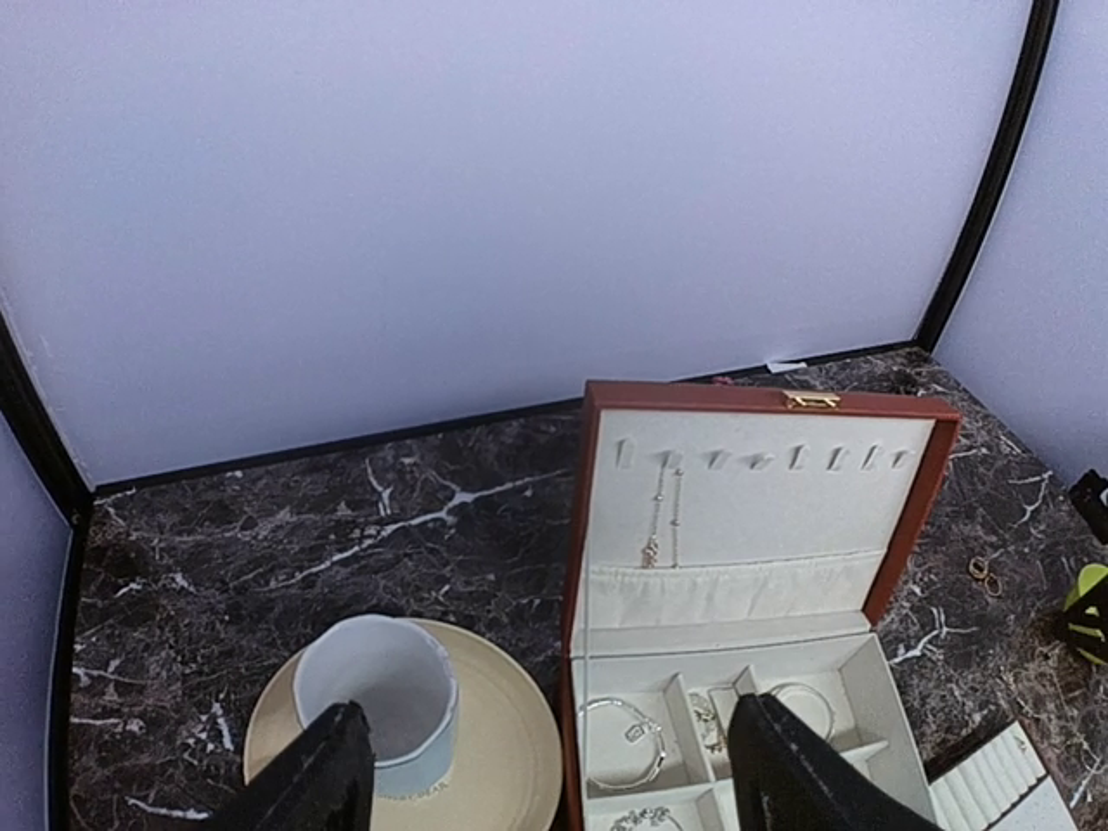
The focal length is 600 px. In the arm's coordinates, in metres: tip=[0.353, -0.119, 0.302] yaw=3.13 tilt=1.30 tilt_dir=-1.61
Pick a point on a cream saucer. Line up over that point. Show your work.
Cream saucer: at (502, 786)
Where the gripper would land: below the picture
Gap right in the picture ≈ -0.002 m
Gap up in the picture ≈ 0.065 m
Picture right, in the arm's axes = (cos(yaw), sin(yaw)) = (cos(3.13), sin(3.13)) = (-1.000, 0.012)
Picture up, in the arm's axes = (-sin(yaw), cos(yaw)) = (-0.012, -1.000)
Move = gap right · picture right + gap up · picture up = -0.002 · (-1.000, 0.012) + 0.065 · (-0.012, -1.000) = (0.001, -0.065) m
New position = tip + move = (0.353, -0.119) + (0.001, -0.065) = (0.354, -0.184) m
Length of the move = √(0.001² + (-0.065)²) = 0.065 m
Lined up already (within 0.02 m)? 0.065 ≥ 0.02, so no
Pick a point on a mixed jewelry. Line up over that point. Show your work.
Mixed jewelry: at (644, 726)
Where the gripper would land: below the picture
Gap right in the picture ≈ 0.092 m
Gap up in the picture ≈ 0.109 m
Picture right, in the arm's axes = (cos(yaw), sin(yaw)) = (cos(3.13), sin(3.13)) = (-1.000, 0.012)
Picture up, in the arm's axes = (-sin(yaw), cos(yaw)) = (-0.012, -1.000)
Move = gap right · picture right + gap up · picture up = 0.092 · (-1.000, 0.012) + 0.109 · (-0.012, -1.000) = (-0.093, -0.108) m
New position = tip + move = (0.353, -0.119) + (-0.093, -0.108) = (0.260, -0.227) m
Length of the move = √((-0.093)² + (-0.108)²) = 0.143 m
Lined up already (within 0.02 m)? 0.143 ≥ 0.02, so no
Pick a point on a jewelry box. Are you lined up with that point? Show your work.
Jewelry box: at (748, 520)
Where the gripper would land: below the picture
Gap right in the picture ≈ 0.133 m
Gap up in the picture ≈ 0.182 m
Picture right, in the arm's axes = (cos(yaw), sin(yaw)) = (cos(3.13), sin(3.13)) = (-1.000, 0.012)
Picture up, in the arm's axes = (-sin(yaw), cos(yaw)) = (-0.012, -1.000)
Move = gap right · picture right + gap up · picture up = 0.133 · (-1.000, 0.012) + 0.182 · (-0.012, -1.000) = (-0.135, -0.180) m
New position = tip + move = (0.353, -0.119) + (-0.135, -0.180) = (0.218, -0.299) m
Length of the move = √((-0.135)² + (-0.180)²) = 0.225 m
Lined up (within 0.02 m)? 0.225 ≥ 0.02, so no
